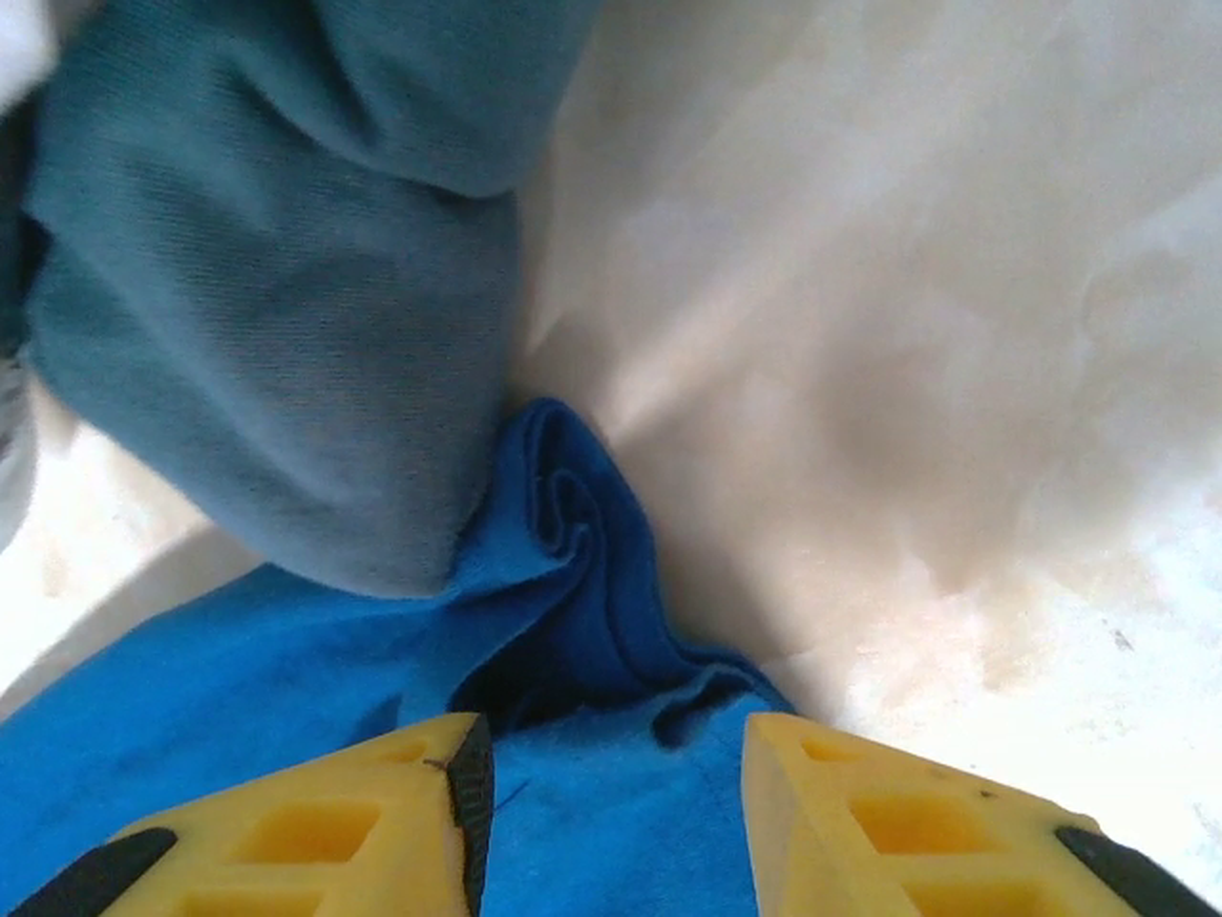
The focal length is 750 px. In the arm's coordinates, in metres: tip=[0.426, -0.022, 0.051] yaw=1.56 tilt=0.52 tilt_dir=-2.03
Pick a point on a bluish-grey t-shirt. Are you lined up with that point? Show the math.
Bluish-grey t-shirt: pixel (268, 287)
Spot straight below the gripper: (690, 661)
Offset right in the image ≈ -0.041 m
Offset up in the image ≈ 0.057 m
Image right, in the arm's axes = (cos(yaw), sin(yaw)) = (cos(1.56), sin(1.56)) = (0.011, 1.000)
Image up, in the arm's axes = (-sin(yaw), cos(yaw)) = (-1.000, 0.011)
Move = offset right * image right + offset up * image up = -0.041 * (0.011, 1.000) + 0.057 * (-1.000, 0.011) = (-0.057, -0.040) m
Target = tip + move = (0.426, -0.022) + (-0.057, -0.040) = (0.369, -0.062) m
Length of the move = sqrt((-0.057)^2 + (-0.040)^2) = 0.070 m
Lined up (within 0.02 m)? 0.070 >= 0.02, so no
